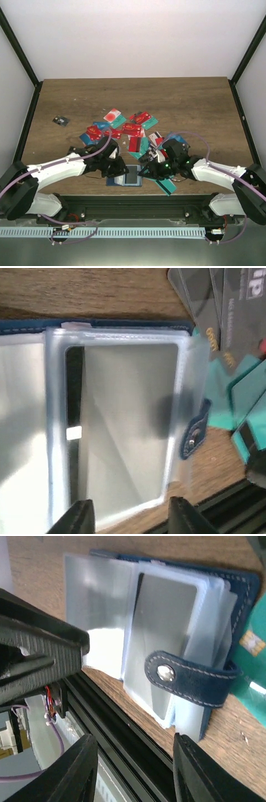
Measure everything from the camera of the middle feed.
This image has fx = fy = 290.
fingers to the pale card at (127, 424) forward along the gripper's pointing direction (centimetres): 5
